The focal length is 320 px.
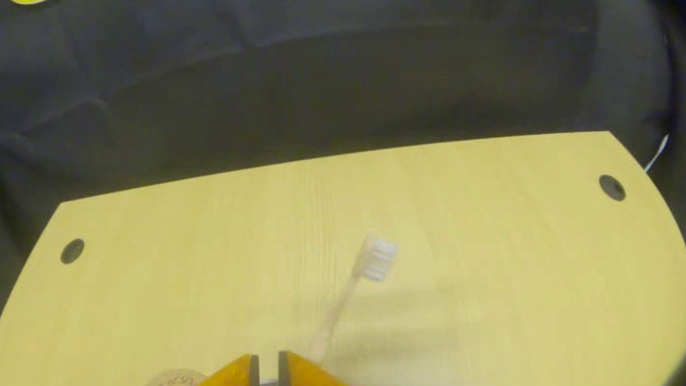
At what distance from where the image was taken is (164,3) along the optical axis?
323 mm

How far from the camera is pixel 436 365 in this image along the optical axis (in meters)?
0.233

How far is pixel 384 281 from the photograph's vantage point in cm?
30.7

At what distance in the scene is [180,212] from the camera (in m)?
0.418

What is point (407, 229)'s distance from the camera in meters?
0.357

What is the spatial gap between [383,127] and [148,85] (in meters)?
0.378

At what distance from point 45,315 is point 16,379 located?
0.131 m

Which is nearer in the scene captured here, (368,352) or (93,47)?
(368,352)

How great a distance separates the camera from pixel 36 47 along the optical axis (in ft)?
0.998

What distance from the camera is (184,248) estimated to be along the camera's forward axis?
36.2cm

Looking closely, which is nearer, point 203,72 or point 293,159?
point 203,72

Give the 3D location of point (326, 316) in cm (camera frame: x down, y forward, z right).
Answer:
(12.9, 28.2, -1.0)

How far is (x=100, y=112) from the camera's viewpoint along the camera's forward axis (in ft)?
1.427

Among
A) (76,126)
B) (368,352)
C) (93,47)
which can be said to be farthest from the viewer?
(76,126)

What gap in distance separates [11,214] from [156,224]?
29.88 inches

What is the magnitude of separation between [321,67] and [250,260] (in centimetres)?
31.1

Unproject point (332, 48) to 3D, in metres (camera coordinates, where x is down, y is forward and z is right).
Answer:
(-0.227, 0.408, -0.001)

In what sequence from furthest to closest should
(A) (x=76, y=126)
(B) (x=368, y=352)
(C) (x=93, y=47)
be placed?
1. (A) (x=76, y=126)
2. (C) (x=93, y=47)
3. (B) (x=368, y=352)

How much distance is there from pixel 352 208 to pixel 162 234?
0.844ft

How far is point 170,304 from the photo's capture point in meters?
0.297

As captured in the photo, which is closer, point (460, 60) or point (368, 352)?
point (368, 352)

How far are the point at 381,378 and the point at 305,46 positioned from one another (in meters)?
0.445

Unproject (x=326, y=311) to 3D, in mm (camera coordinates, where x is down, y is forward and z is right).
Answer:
(125, 287, -11)
